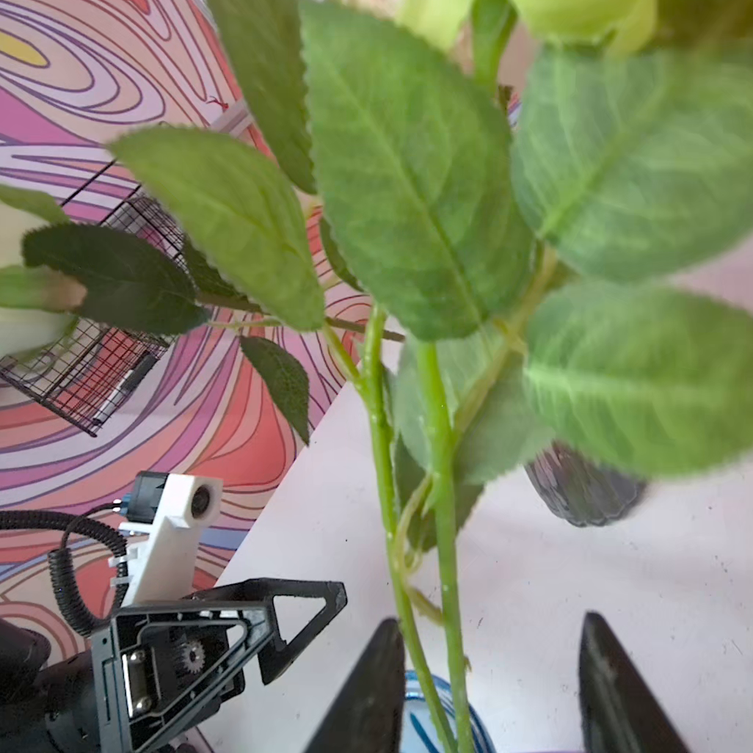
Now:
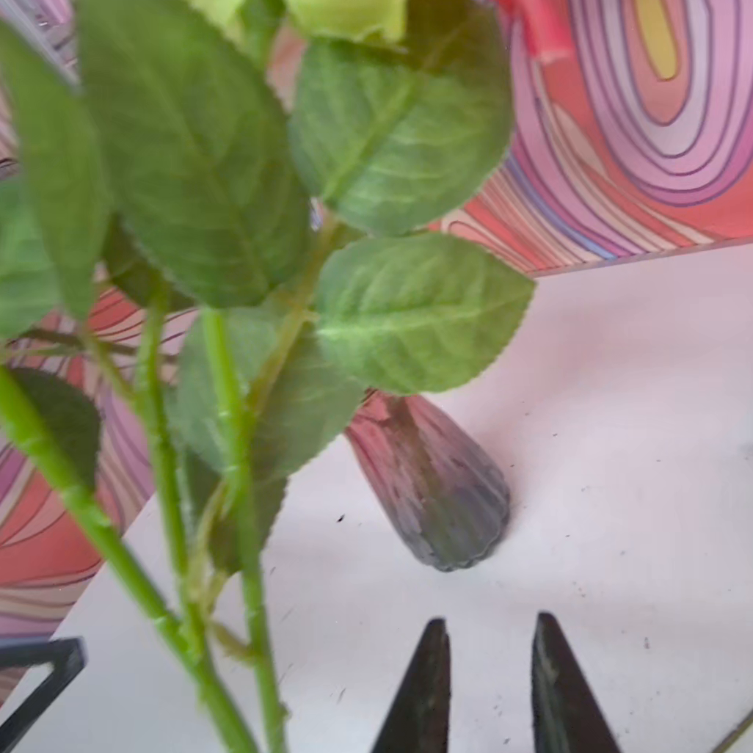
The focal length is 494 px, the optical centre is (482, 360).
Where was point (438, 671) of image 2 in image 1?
on the gripper
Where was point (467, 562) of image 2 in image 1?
[601, 520]
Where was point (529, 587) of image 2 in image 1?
[665, 553]
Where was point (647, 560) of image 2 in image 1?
out of view
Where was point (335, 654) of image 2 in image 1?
[476, 585]
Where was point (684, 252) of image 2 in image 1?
out of view
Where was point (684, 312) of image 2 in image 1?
out of view
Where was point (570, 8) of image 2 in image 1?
out of view
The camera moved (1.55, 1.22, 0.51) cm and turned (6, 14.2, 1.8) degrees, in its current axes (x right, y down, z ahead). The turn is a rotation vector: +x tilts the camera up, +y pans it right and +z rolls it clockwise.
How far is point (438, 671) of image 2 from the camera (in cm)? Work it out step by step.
Match in image 1: it moves with the camera, so can't triangulate
Depth by eye ≈ 7.8 cm
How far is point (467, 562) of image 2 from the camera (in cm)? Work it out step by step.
Match in image 1: (601, 520)
Lens distortion: small, but non-square pixels can throw off triangulation
Depth by eye ≈ 41.5 cm
